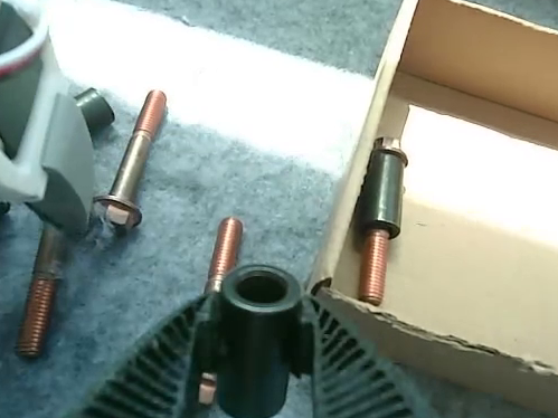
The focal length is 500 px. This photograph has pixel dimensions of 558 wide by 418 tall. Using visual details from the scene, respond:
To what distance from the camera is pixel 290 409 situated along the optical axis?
0.178 meters

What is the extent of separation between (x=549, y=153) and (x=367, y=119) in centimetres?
12.2

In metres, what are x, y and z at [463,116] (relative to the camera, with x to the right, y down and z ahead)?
(0.093, -0.047, 0.255)

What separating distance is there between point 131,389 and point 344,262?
128 mm

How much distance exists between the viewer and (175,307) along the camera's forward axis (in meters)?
0.191

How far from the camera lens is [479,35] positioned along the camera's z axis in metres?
0.234

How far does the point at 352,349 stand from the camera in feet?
0.332

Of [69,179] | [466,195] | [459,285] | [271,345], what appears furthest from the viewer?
[466,195]

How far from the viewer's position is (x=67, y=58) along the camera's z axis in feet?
0.801

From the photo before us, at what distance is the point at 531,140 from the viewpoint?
9.92 inches

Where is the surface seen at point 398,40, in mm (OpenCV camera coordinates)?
(48, -67, 203)

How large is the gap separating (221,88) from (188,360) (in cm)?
17.3

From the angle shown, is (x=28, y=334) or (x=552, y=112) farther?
(x=552, y=112)

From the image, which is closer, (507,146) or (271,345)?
(271,345)

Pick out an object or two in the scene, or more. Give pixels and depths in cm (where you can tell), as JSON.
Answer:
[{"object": "black sleeve", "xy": [254, 336], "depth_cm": 11.0}, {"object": "cardboard box", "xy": [360, 202]}]

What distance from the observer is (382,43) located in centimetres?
27.8

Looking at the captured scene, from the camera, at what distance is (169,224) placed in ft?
0.682

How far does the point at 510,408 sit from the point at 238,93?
179mm
